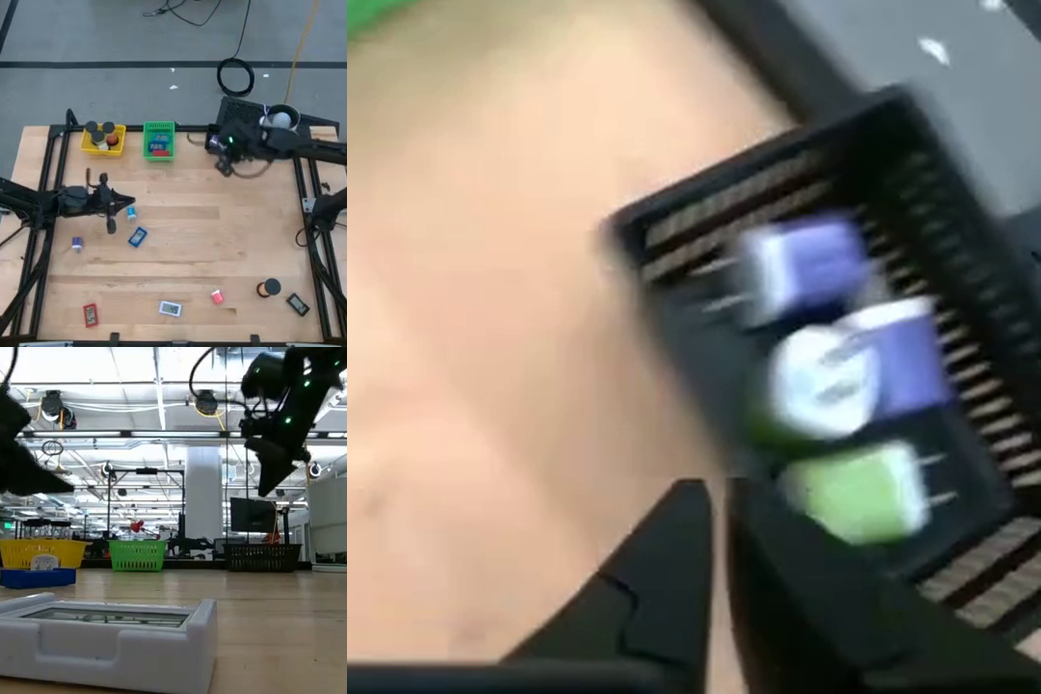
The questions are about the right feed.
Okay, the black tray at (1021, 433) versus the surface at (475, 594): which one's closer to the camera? the surface at (475, 594)
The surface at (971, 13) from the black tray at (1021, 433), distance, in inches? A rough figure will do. 53 inches
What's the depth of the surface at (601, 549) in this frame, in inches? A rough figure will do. 9 inches
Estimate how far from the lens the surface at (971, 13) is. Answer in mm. 1404 millimeters
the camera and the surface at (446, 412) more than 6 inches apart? yes
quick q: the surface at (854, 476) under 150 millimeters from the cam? no
